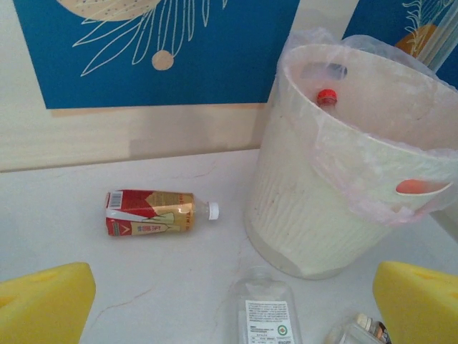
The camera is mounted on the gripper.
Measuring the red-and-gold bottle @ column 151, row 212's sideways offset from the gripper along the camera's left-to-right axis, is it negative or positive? negative
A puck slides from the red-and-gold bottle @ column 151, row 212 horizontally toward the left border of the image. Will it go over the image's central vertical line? no
